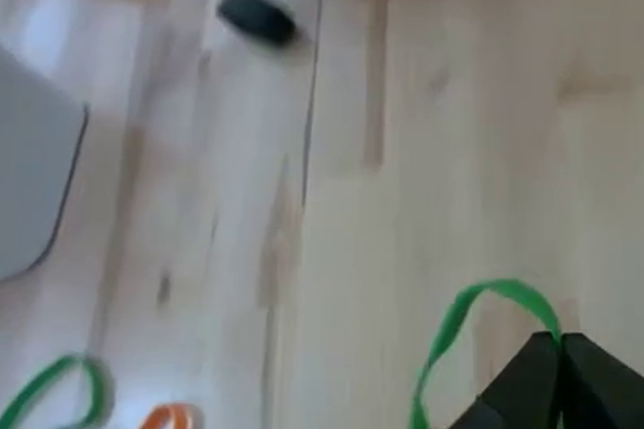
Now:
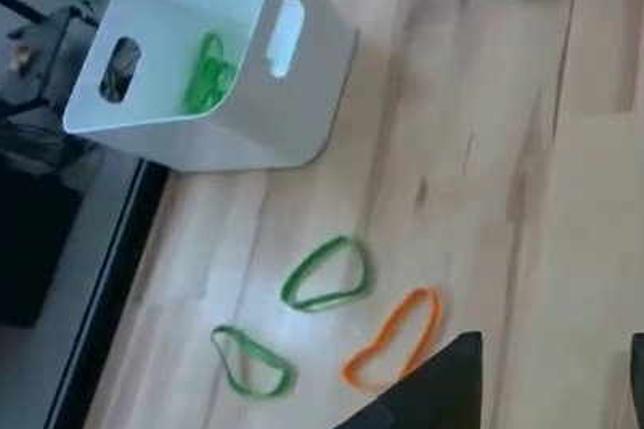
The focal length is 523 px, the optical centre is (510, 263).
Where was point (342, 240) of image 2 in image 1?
[69, 360]
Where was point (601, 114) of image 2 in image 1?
[350, 175]
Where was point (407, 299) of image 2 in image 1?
[146, 423]
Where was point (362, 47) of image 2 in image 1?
[93, 125]
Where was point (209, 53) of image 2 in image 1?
out of view
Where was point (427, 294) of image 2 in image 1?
[170, 413]
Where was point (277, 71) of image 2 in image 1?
out of view
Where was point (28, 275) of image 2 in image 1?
out of view
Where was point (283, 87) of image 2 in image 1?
out of view
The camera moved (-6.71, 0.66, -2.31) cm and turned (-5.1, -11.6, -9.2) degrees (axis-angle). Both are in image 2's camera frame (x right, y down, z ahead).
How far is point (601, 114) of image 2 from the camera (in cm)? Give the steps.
In image 1: (350, 175)
Lens distortion: small
Corrected for the turn = (350, 175) rotated by (5.1, 11.6, 9.2) degrees = (477, 115)
Parallax in x = 477 − 601 = -124 px
Pixels from centre = 477 − 510 = -33 px
Depth = (focal length × move right − pixels from centre × move ahead) ÷ parallax = (523 × (-6.71) − (-33) × (-2.31)) ÷ (-124) = (-3509.33 − 76.23) ÷ (-124) = -3585.56 ÷ (-124) = 28.9 cm
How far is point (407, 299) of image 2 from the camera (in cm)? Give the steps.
In image 1: (146, 423)
Lens distortion: small
Corrected for the turn = (146, 423) rotated by (5.1, 11.6, 9.2) degrees = (276, 315)
Parallax in x = 276 − 407 = -131 px
Pixels from centre = 276 − 510 = -234 px
Depth = (focal length × move right − pixels from centre × move ahead) ÷ parallax = (523 × (-6.71) − (-234) × (-2.31)) ÷ (-131) = (-3509.33 − 540.54) ÷ (-131) = -4049.87 ÷ (-131) = 30.9 cm
